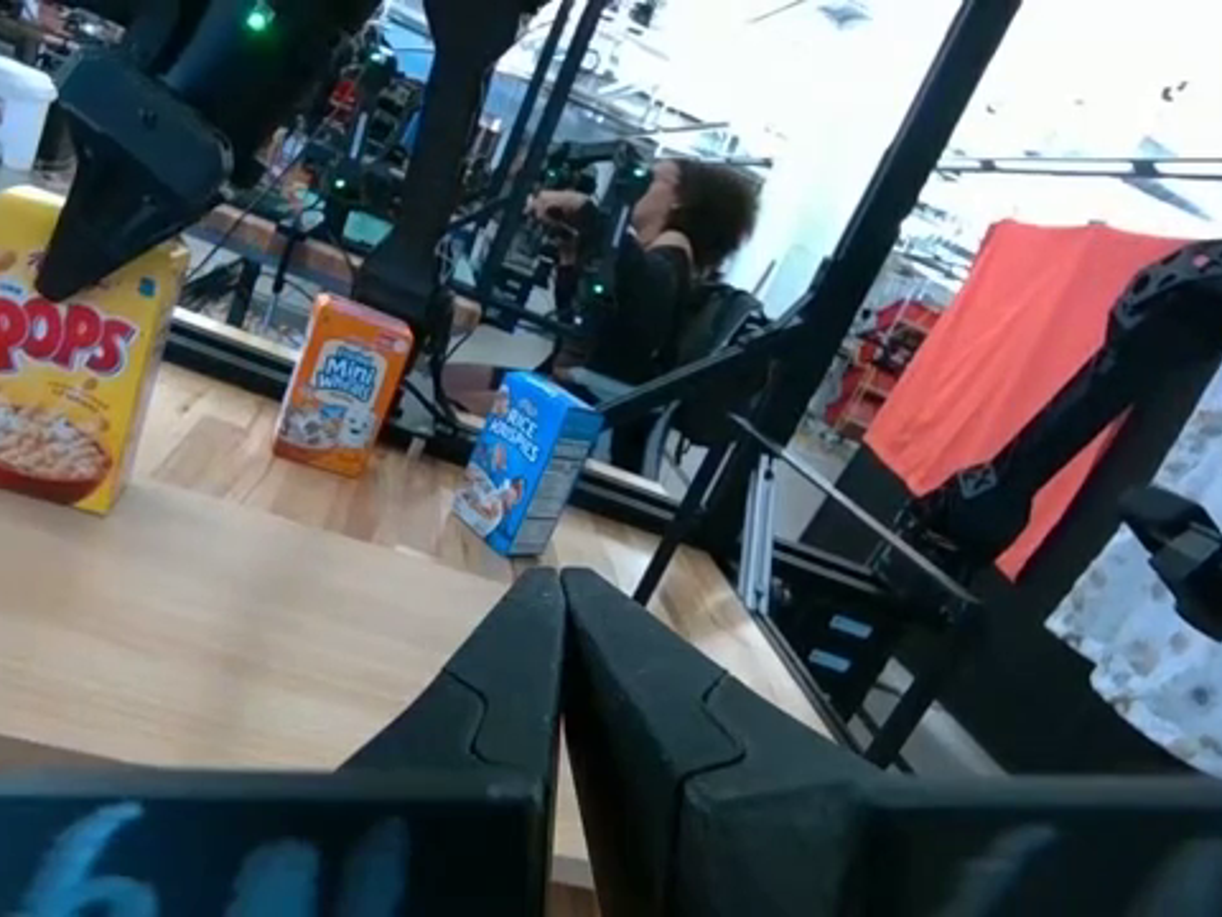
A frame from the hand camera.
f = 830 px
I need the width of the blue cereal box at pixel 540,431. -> 0.081 meters
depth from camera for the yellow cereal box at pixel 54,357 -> 0.345 meters
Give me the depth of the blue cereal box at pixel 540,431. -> 0.607 meters
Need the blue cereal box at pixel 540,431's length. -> 0.129 meters
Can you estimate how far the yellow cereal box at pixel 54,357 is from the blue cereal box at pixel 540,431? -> 0.342 meters
